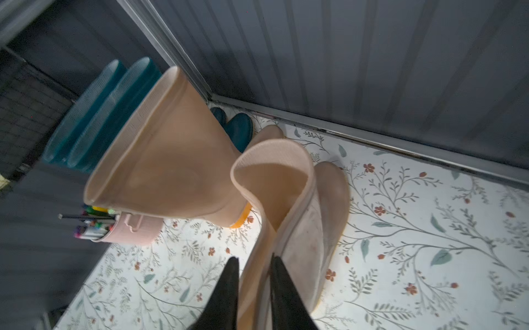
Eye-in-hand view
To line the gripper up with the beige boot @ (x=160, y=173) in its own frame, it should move 118 mm left and 25 mm down.
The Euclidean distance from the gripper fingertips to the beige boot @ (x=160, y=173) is 180 mm.
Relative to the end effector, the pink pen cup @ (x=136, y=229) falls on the left.
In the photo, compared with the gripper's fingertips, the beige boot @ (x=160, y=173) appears higher.
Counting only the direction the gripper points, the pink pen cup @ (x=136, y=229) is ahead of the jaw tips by 237 mm.
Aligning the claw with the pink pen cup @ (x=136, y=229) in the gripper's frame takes 264 mm left and 218 mm down.
